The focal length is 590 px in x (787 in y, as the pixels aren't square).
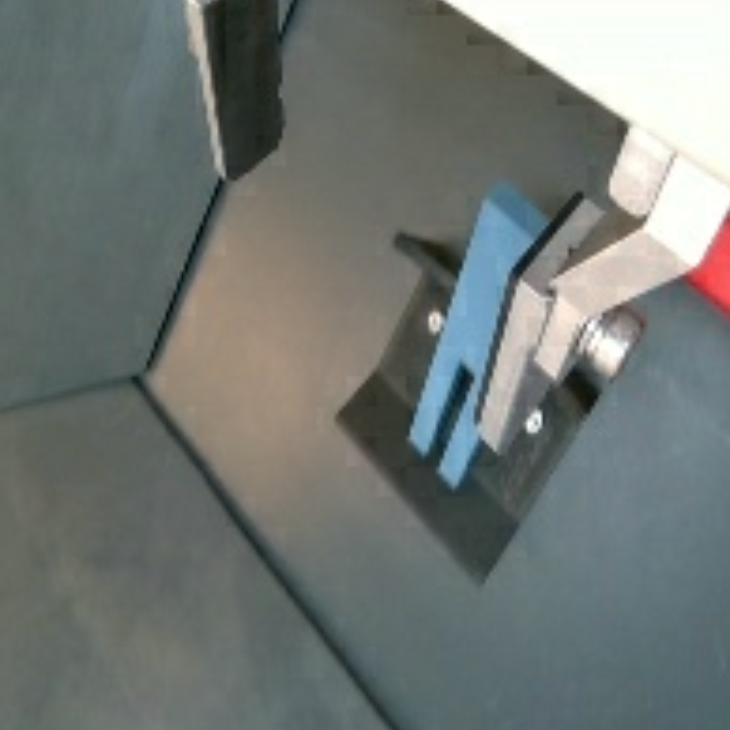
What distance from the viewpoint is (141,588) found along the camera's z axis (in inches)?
17.18

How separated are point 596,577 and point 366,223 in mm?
224

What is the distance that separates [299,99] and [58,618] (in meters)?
0.340

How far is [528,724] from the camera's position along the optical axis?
378 millimetres

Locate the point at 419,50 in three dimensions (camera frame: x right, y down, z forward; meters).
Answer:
(0.035, -0.153, 0.385)

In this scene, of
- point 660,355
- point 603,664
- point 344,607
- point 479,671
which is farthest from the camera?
point 344,607

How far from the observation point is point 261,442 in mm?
457

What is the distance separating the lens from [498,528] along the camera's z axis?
36.4cm

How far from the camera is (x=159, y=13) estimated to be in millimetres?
401

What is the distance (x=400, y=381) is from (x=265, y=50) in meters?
0.268

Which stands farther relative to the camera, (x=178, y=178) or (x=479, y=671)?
(x=178, y=178)

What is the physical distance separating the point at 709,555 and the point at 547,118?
207 millimetres

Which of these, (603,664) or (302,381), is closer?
(603,664)

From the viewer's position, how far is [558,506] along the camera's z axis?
36.4 centimetres

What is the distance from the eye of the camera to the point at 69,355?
18.93 inches

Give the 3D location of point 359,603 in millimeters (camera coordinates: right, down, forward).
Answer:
(-4, 131, 427)

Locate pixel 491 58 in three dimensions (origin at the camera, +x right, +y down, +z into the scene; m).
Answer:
(0.077, -0.142, 0.366)

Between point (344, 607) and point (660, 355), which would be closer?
point (660, 355)

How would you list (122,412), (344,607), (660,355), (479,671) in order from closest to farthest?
1. (660,355)
2. (479,671)
3. (344,607)
4. (122,412)

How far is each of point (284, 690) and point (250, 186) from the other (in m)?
0.281

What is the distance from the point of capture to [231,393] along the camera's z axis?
1.530 feet

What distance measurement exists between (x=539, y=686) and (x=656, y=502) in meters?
0.114

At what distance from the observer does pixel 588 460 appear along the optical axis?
0.355 m
